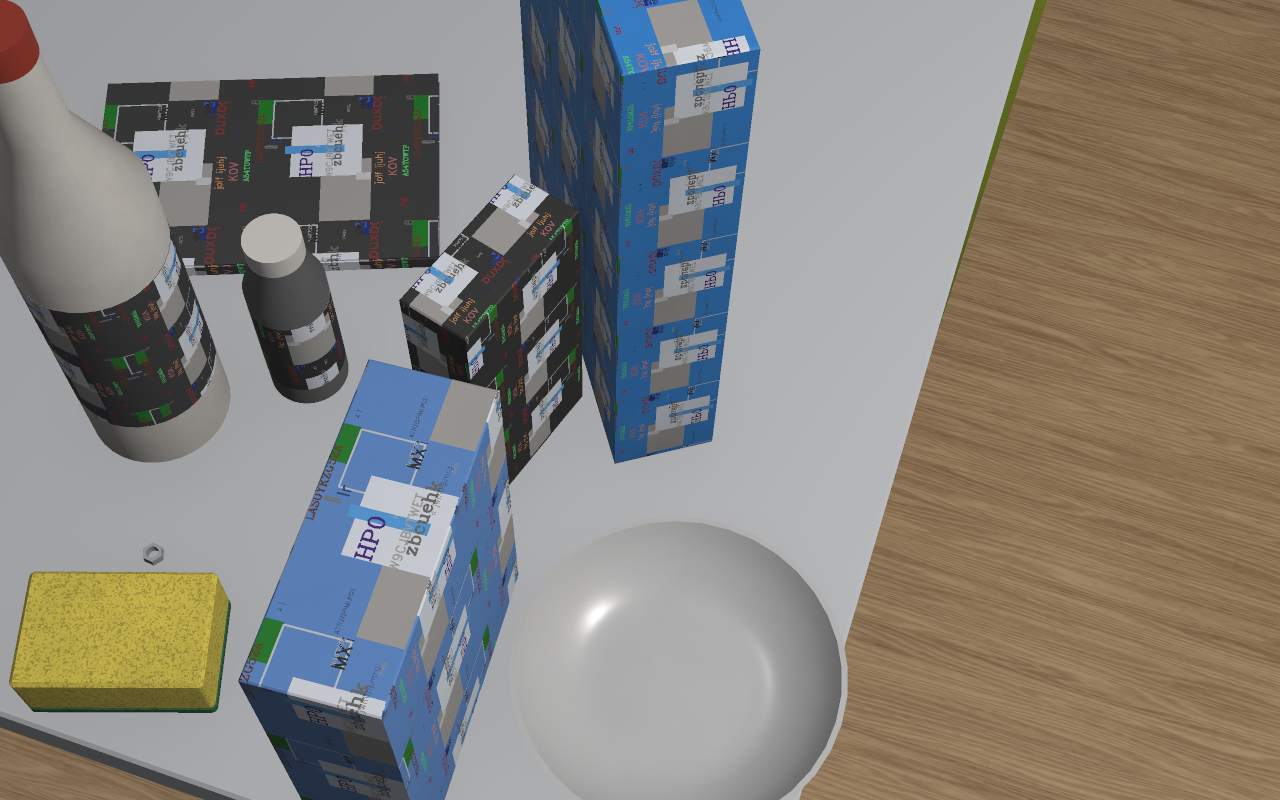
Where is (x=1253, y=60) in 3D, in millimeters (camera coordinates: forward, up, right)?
(2032, 413, 746)

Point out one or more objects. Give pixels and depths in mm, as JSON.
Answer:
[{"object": "sponge", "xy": [122, 642], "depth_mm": 814}, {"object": "nut", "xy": [149, 550], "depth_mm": 878}]

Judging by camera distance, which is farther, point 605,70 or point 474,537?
point 474,537

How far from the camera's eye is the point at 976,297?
1852mm

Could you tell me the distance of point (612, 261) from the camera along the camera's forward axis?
0.759 metres

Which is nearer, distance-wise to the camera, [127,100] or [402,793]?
[402,793]

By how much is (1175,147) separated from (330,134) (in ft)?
4.142

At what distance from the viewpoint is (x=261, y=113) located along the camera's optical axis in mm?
1016

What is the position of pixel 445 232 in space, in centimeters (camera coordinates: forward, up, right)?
(98.6, 9.9, -11.5)

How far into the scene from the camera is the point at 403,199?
986 millimetres

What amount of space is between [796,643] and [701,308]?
0.598 feet

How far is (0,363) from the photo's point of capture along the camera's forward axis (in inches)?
36.83

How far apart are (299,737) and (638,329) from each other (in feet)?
0.810

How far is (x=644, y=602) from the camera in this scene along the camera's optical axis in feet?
2.844

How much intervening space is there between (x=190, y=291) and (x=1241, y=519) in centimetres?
123.7

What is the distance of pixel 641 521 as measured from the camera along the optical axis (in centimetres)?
86.2

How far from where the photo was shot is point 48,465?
0.905 meters

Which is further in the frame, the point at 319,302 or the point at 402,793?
the point at 319,302
